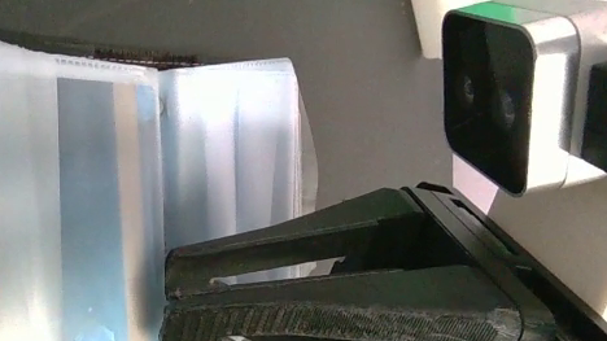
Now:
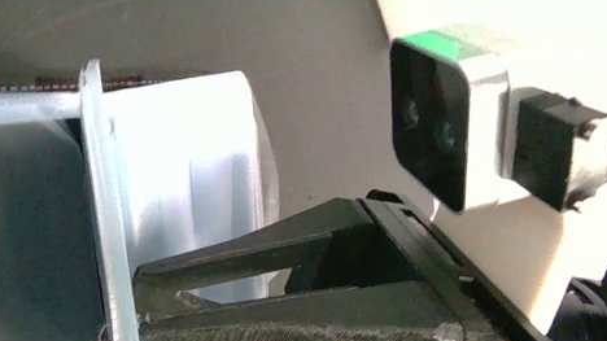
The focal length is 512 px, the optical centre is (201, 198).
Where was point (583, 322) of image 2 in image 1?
out of view
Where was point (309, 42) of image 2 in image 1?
[349, 43]
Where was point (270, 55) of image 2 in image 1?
[313, 52]
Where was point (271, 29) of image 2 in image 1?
[315, 26]
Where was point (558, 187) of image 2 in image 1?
out of view
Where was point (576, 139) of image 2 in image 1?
out of view
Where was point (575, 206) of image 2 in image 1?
out of view
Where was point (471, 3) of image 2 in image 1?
hidden
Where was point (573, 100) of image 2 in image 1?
out of view
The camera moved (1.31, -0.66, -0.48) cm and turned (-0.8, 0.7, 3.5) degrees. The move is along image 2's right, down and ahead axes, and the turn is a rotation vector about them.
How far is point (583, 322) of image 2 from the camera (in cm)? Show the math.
Same point in image 1: out of view, so can't triangulate
Estimated depth ≈ 15.5 cm
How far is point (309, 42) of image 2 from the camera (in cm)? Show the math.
Same point in image 1: (349, 43)
Lens distortion: small
Without the rotation = (349, 43) rotated by (0.8, -0.7, -3.5) degrees = (333, 27)
Parallax in x = 333 - 309 = 24 px
Pixels from centre = 333 - 201 = 132 px
Depth = (focal length * move right - pixels from centre * move ahead) / parallax = (512 * 1.31 - 132 * (-0.48)) / 24 = (670.72 - (-63.36)) / 24 = 734.08 / 24 = 30.6 cm
